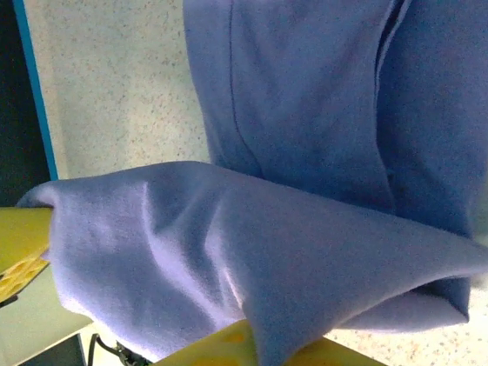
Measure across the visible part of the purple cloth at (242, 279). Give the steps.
Actual span ≈ 19.2 cm
Opposite edges: (51, 226), (422, 329)
Span in pixels = √((422 − 51)² + (329 − 226)²) = 385 px
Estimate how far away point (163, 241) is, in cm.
13.5
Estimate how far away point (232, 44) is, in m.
0.24
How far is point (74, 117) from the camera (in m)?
0.45
